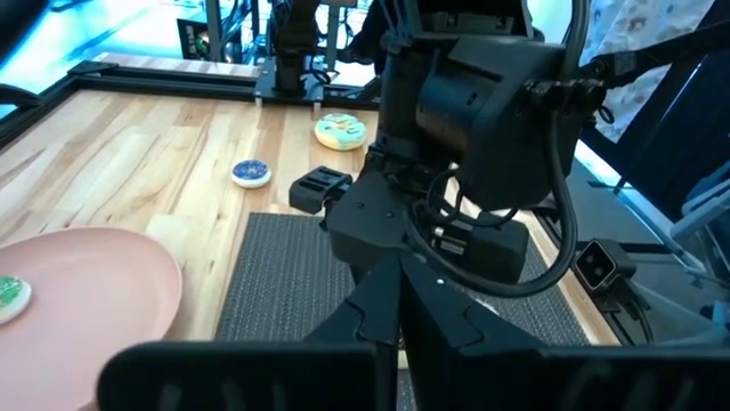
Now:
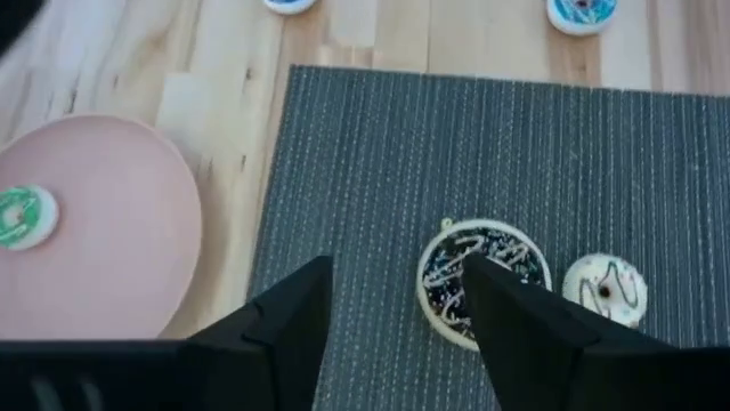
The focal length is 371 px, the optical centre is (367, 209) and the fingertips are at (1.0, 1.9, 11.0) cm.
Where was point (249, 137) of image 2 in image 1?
[217, 251]
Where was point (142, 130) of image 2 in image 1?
[138, 237]
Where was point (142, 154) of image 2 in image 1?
[130, 255]
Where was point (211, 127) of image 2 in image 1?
[187, 245]
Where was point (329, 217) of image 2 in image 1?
[280, 295]
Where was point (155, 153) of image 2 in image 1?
[144, 253]
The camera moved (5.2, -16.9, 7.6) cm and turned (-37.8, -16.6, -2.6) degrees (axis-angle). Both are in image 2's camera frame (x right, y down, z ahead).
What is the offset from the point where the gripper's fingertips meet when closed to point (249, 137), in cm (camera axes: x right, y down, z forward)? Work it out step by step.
In image 1: (217, 251)
Lens distortion: small
Corrected for the turn = (217, 251) rotated by (37.8, 16.6, 2.6) degrees = (326, -17)
Parallax in y = -17 - 137 = -154 px
Pixels from centre = -17 - 209 = -226 px
Depth = (focal length · move down - pixels from centre · move ahead) / parallax = (371 · (-16.9) - (-226) · 7.6) / (-154) = (-6269.9 - (-1717.6)) / (-154) = -4552.3 / (-154) = 29.6 cm
Right of the camera = (x - centre x) · depth / focal length = (249 - 367) · 29.6 / 371 = -9.4 cm
Down from the camera = (y - centre y) · depth / focal length = (137 - 209) · 29.6 / 371 = -5.7 cm
From the fingertips = (right, down, depth) - fingertips = (-9.4, -5.7, 29.6) - (1.0, 1.9, 11.0) = (-10.4, -7.6, 18.6) cm
Between the fingers? no
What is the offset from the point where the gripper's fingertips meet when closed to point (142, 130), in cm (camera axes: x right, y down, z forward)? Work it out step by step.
In image 1: (138, 237)
Lens distortion: small
Corrected for the turn = (138, 237) rotated by (37.8, 16.6, 2.6) degrees = (247, -33)
Parallax in y = -33 - 130 = -163 px
Pixels from centre = -33 - 209 = -242 px
Depth = (focal length · move down - pixels from centre · move ahead) / parallax = (371 · (-16.9) - (-242) · 7.6) / (-163) = (-6269.9 - (-1839.2)) / (-163) = -4430.7 / (-163) = 27.2 cm
Right of the camera ≈ -16.7 cm
Down from the camera ≈ -5.9 cm
From the fingertips = (right, down, depth) - fingertips = (-16.7, -5.9, 27.2) - (1.0, 1.9, 11.0) = (-17.7, -7.8, 16.2) cm
Between the fingers? no
